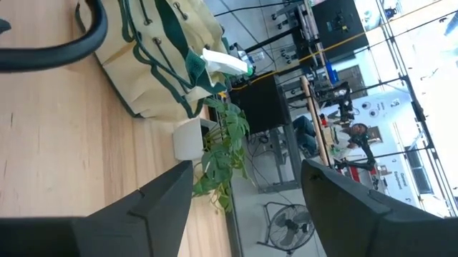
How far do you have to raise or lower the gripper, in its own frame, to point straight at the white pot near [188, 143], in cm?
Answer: down by 10.1
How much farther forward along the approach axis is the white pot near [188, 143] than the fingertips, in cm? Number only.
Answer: 25.5
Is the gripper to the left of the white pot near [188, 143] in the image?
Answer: No
